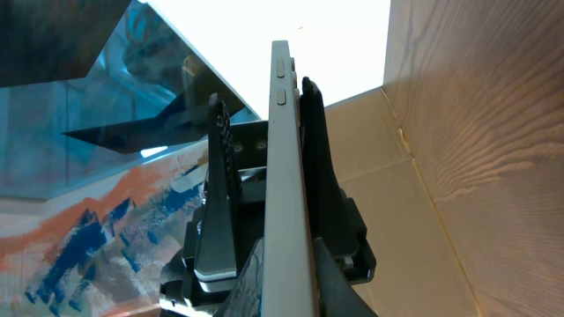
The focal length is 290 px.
the surface at 375,230 camera depth: 28 in
the surface at 347,55 distance from lens: 25 in
the surface at 183,165 to the surface at 543,96 depth separation: 27 in
the surface at 331,209 z-depth: 5 in
distance the surface at 183,165 to the surface at 506,67: 33 in
the surface at 506,67 vs the surface at 465,284 nearer: the surface at 506,67
the surface at 543,96 → the surface at 331,209 length: 10 in
